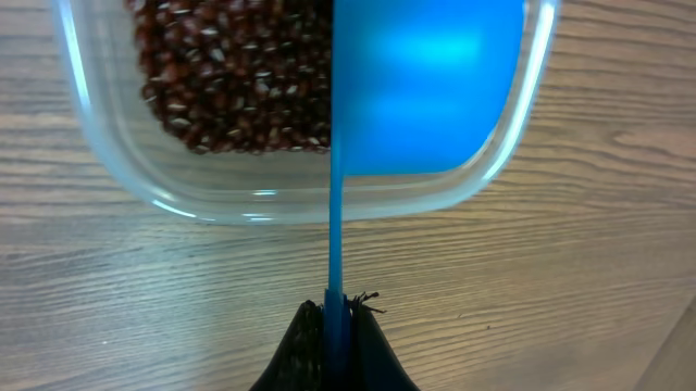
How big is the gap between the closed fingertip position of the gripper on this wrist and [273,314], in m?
0.167

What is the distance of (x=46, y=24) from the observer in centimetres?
14.4

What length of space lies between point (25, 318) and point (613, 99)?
40.4 centimetres

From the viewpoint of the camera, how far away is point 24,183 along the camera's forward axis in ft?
0.545

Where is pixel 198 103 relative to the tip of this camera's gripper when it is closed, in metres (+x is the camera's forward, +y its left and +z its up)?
(0.041, 0.056, 0.070)

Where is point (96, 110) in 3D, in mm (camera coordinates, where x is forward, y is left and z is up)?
(100, 71, 24)

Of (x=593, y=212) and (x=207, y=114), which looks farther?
(x=593, y=212)

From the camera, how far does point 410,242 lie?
256 millimetres

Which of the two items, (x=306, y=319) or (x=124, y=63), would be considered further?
(x=124, y=63)

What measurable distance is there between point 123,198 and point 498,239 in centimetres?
26.2

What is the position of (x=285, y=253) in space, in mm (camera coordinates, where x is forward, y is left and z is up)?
(227, 38, -38)

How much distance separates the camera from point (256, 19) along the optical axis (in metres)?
0.134

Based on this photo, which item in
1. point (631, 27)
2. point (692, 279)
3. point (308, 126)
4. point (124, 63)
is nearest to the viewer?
point (124, 63)

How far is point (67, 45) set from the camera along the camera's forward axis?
0.300ft

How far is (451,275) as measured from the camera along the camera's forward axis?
0.285 metres

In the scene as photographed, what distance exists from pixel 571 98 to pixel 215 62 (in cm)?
23.5

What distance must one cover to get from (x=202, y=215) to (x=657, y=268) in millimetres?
475

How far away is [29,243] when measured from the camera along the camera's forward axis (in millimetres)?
178

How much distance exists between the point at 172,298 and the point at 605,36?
325mm

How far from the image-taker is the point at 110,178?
17.7cm

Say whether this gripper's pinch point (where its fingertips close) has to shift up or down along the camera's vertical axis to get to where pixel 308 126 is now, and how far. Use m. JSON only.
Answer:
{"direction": "up", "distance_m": 0.066}

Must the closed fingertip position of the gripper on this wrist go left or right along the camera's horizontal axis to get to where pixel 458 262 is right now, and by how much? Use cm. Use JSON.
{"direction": "right", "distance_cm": 9.0}

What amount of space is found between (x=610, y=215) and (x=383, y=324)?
22.7 centimetres

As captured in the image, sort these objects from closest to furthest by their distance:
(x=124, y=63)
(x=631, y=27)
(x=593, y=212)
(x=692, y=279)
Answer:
(x=124, y=63), (x=631, y=27), (x=593, y=212), (x=692, y=279)

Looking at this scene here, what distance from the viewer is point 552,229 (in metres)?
0.298

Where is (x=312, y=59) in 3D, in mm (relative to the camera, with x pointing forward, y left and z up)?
(149, 14, 57)

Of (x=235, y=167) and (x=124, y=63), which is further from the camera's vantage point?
(x=235, y=167)
